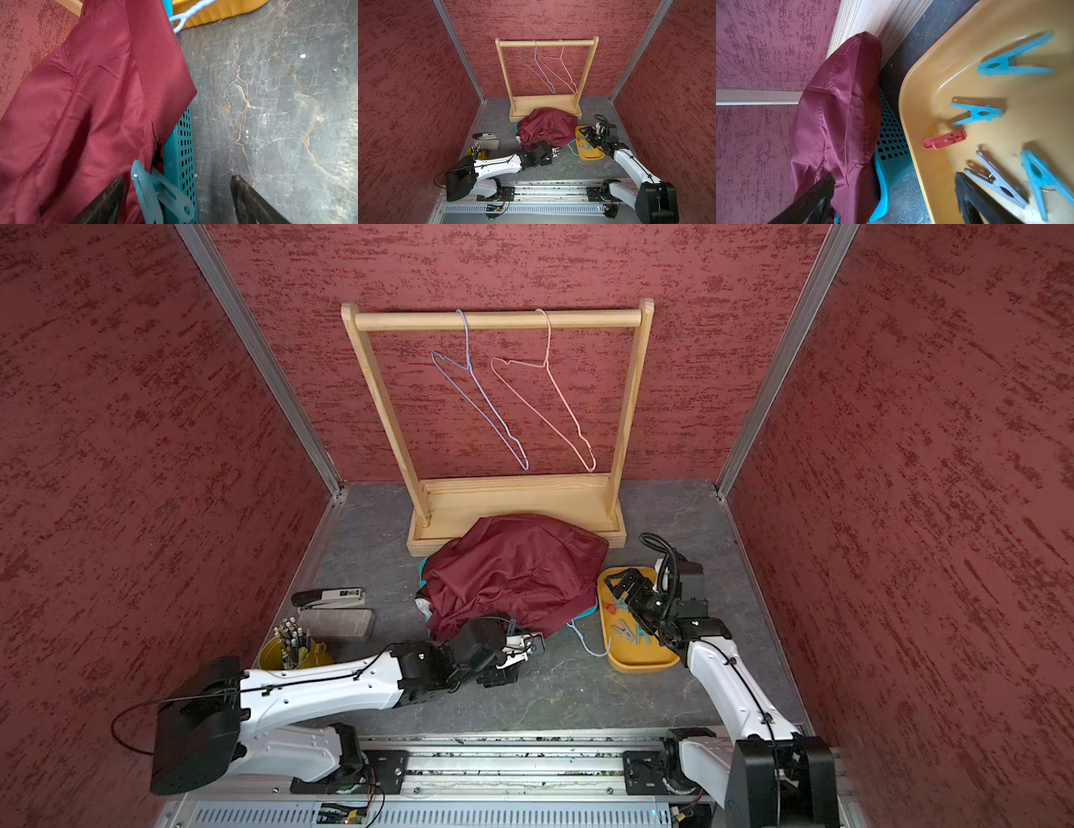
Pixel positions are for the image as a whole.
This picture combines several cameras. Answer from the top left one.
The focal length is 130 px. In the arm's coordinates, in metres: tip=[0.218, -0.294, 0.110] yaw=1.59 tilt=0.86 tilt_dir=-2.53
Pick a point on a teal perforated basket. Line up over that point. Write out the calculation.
Teal perforated basket: pixel (174, 154)
Spot straight below the gripper: (177, 182)
Error right in the image ~ -0.002 m
Error up in the image ~ 0.019 m
Image right, in the arm's axes = (cos(yaw), sin(yaw)) = (cos(1.59), sin(1.59)) = (-0.019, 1.000)
Image up, in the arm's axes = (-sin(yaw), cos(yaw)) = (-1.000, -0.019)
Move = error right * image right + error up * image up = -0.002 * (-0.019, 1.000) + 0.019 * (-1.000, -0.019) = (-0.019, -0.002) m
Goal = tip + move = (0.218, -0.294) + (-0.019, -0.002) = (0.199, -0.296) m
Length of the move = sqrt((-0.019)**2 + (-0.002)**2) = 0.019 m
Lined up before the move (within 0.02 m)? 0.019 < 0.02, so yes
